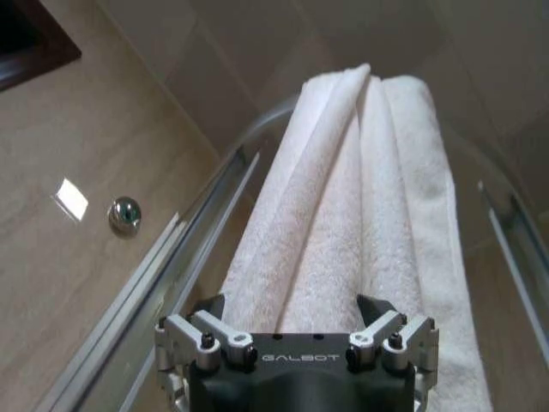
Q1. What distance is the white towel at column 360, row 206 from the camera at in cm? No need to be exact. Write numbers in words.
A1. Twenty-seven centimetres.

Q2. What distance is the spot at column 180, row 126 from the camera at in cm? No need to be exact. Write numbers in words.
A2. One hundred nineteen centimetres.

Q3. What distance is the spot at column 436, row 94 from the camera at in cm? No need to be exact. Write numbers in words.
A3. Ninety centimetres.

